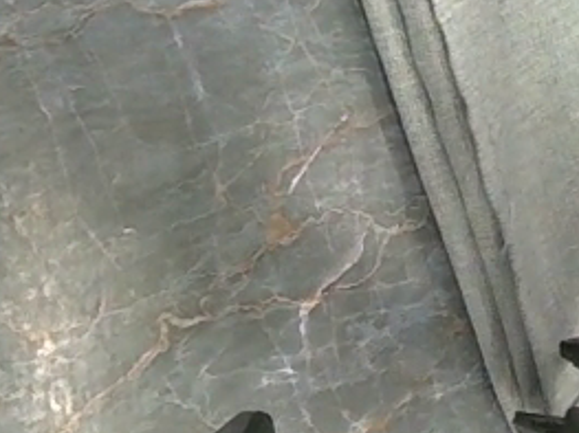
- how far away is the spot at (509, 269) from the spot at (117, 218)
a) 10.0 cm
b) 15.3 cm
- b
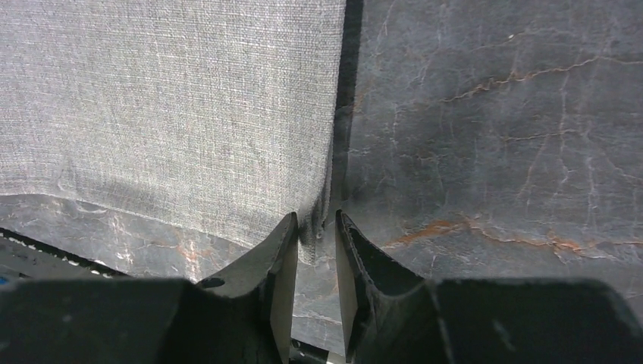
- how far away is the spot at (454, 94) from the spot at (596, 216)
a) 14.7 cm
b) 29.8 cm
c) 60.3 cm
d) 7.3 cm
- d
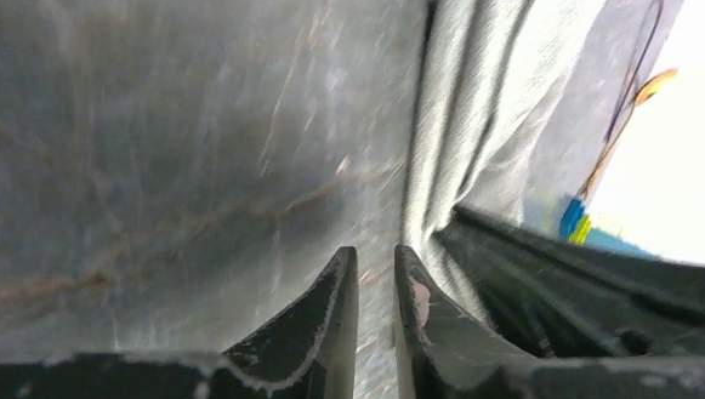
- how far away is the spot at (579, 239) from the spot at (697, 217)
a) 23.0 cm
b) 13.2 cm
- a
